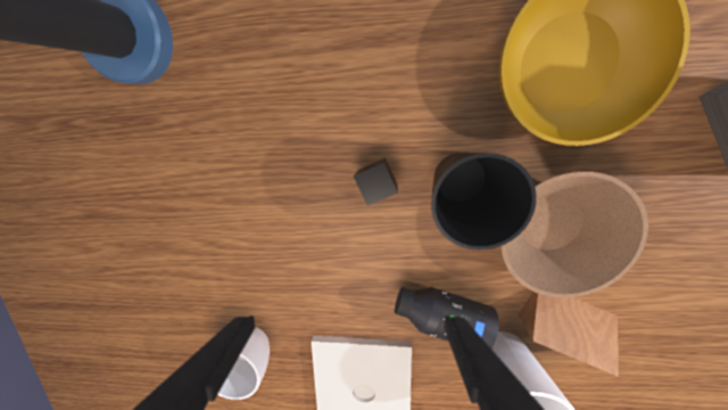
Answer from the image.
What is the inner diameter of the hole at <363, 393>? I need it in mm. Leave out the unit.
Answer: 30
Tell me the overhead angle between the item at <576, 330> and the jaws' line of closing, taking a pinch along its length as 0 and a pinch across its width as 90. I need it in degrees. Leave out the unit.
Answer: 23
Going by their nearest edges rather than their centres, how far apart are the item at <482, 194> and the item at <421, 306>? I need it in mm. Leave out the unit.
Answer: 89
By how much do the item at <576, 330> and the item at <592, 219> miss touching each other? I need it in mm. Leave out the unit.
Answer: 34
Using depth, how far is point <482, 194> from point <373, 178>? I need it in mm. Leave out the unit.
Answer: 111
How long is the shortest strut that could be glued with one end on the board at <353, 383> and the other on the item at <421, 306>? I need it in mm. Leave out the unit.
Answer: 43
